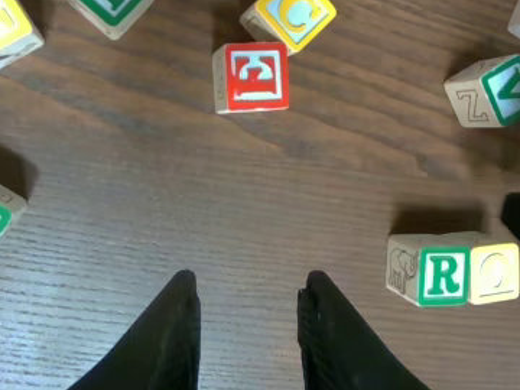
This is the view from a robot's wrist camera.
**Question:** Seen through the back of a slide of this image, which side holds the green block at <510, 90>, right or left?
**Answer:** left

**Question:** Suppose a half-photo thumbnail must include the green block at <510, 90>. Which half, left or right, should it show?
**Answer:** right

